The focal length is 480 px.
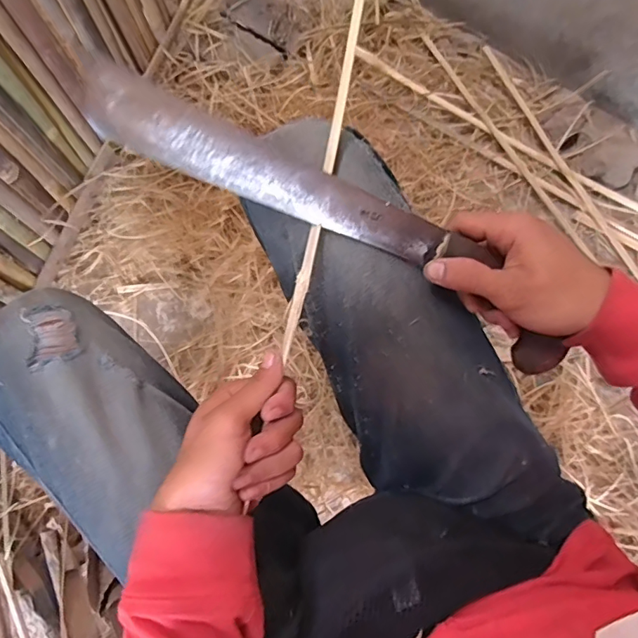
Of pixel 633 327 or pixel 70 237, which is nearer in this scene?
pixel 633 327

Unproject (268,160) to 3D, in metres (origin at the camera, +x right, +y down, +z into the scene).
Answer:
(-0.036, -0.114, 0.345)

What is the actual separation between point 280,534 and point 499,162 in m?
0.809

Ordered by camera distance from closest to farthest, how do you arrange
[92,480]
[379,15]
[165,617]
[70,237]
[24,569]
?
1. [165,617]
2. [92,480]
3. [24,569]
4. [70,237]
5. [379,15]

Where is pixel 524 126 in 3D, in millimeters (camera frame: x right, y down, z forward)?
(409, -383, 957)

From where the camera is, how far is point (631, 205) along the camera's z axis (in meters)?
0.915

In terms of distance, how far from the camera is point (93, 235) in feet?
2.907

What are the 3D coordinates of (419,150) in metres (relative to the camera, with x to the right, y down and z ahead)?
(0.198, -0.334, 0.949)

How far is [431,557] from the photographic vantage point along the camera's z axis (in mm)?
365

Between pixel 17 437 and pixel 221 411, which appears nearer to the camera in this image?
pixel 221 411

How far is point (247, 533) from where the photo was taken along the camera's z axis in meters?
0.347

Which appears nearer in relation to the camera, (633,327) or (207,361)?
(633,327)

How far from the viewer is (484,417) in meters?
0.375

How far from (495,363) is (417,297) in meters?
0.101

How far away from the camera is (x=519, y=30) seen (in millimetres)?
987

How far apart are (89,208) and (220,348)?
1.218 feet

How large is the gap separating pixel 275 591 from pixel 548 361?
0.961ft

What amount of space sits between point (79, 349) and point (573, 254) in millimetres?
382

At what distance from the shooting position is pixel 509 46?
3.361ft

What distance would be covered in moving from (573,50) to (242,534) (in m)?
1.058

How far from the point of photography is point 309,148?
1.224 ft

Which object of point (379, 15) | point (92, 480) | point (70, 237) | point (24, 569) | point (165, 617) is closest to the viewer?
point (165, 617)

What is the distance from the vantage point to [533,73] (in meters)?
1.026
